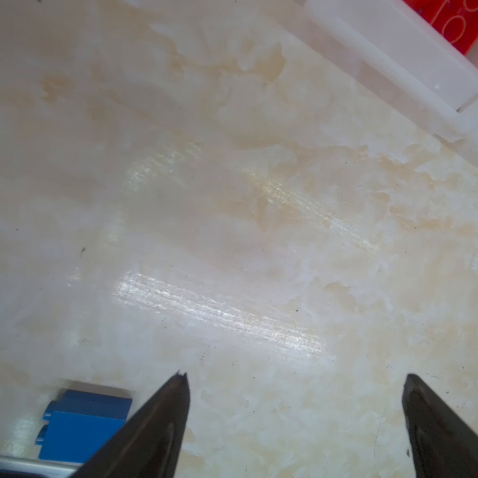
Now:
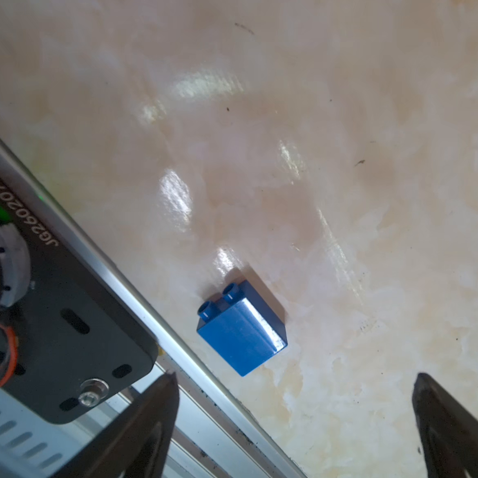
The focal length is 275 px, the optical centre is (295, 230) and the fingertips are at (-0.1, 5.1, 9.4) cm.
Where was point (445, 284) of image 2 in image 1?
[245, 279]
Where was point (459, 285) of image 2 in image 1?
[258, 272]
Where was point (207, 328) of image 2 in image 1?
[45, 451]
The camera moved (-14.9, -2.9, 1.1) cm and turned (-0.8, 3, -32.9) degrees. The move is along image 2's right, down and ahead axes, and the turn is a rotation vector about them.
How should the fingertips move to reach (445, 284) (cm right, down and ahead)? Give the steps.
Match in image 1: (245, 279)
Lens distortion: small
Without the rotation = (245, 279) rotated by (0.8, -3, 32.9) degrees = (213, 236)
Parallax in x = 213 - 445 = -232 px
Pixels from centre = 213 - 295 = -82 px
Depth = (focal length · move right - pixels from centre · move ahead) / parallax = (275 · (-14.9) - (-82) · 1.1) / (-232) = (-4097.5 - (-90.2)) / (-232) = -4007.3 / (-232) = 17.3 cm
Right of the camera ≈ 9.5 cm
Down from the camera ≈ 3.2 cm
From the fingertips = (right, down, depth) - fingertips = (9.5, 3.2, 17.3) - (-0.1, 5.1, 9.4) = (9.6, -1.9, 7.9) cm
Is that point where the fingertips would close? no
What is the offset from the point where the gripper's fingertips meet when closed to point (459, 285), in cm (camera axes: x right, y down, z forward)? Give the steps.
Match in image 1: (258, 272)
Lens distortion: small
Without the rotation = (258, 272) rotated by (0.8, -3, 32.9) degrees = (228, 238)
Parallax in x = 228 - 459 = -231 px
Pixels from centre = 228 - 295 = -67 px
Depth = (focal length · move right - pixels from centre · move ahead) / parallax = (275 · (-14.9) - (-67) · 1.1) / (-231) = (-4097.5 - (-73.7)) / (-231) = -4023.8 / (-231) = 17.4 cm
Right of the camera ≈ 10.4 cm
Down from the camera ≈ 3.3 cm
From the fingertips = (right, down, depth) - fingertips = (10.4, 3.3, 17.4) - (-0.1, 5.1, 9.4) = (10.5, -1.8, 8.0) cm
Is that point where the fingertips would close? no
